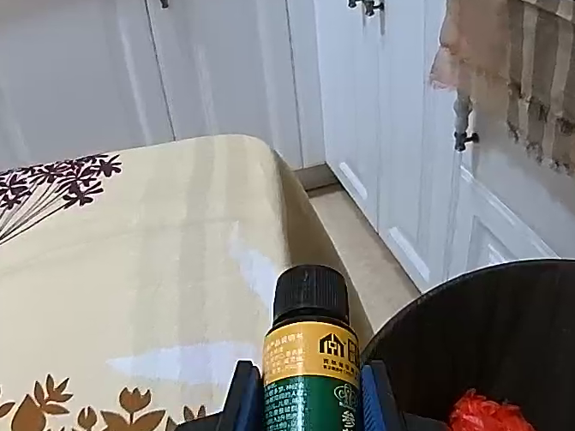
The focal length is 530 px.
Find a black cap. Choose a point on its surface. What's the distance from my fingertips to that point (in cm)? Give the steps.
Where the fingertips would meet: at (317, 393), depth ≈ 12.9 cm
Black cap: at (308, 288), depth ≈ 12.9 cm
Ahead = object depth - fingertip depth = 12.9 - 12.9 = 0.0 cm
Right of the fingertips ≈ -0.2 cm
Down from the fingertips ≈ -2.7 cm
Total distance = √(ahead² + right² + down²) = √(0.0² + (-0.2)² + (-2.7)²) = 2.7 cm
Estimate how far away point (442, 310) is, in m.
0.322
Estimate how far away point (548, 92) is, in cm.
38.8
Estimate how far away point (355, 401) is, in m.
0.109
